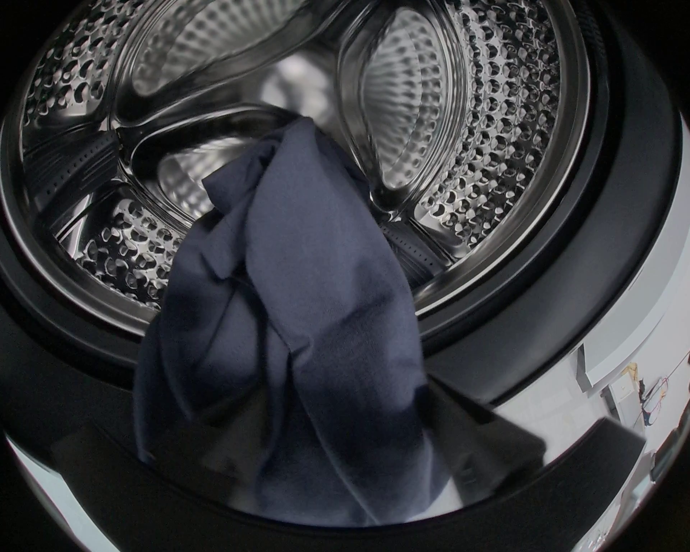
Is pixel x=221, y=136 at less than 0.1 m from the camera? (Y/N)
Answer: N
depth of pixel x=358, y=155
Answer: 0.232 m
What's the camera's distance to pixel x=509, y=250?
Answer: 0.103 m
